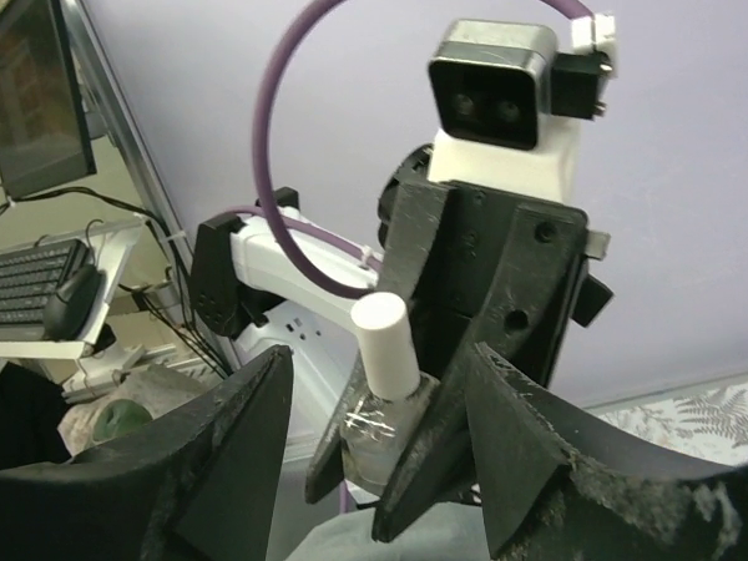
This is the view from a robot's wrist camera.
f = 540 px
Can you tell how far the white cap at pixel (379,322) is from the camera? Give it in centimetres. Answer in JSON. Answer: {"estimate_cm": 14.8}
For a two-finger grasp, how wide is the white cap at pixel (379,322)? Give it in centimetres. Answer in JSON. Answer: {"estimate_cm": 1.5}
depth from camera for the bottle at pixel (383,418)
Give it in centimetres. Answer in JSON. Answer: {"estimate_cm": 16.6}
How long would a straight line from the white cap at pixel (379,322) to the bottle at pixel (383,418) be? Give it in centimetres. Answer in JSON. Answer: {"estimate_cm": 3.5}
